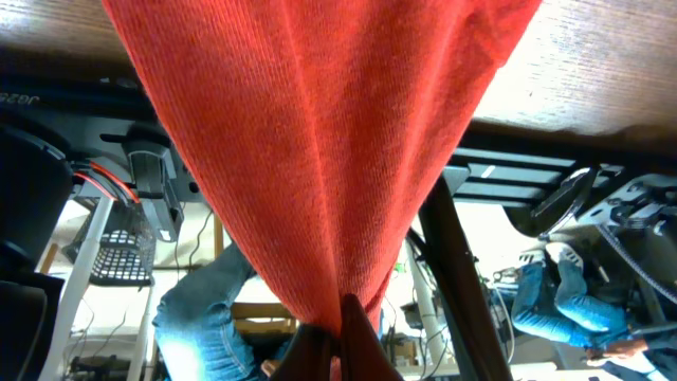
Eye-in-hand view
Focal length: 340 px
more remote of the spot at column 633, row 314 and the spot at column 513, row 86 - the spot at column 633, row 314
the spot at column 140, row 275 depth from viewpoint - 1895 millimetres
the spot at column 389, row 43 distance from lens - 152 millimetres
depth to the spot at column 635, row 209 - 270 millimetres
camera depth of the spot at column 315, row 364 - 60 millimetres
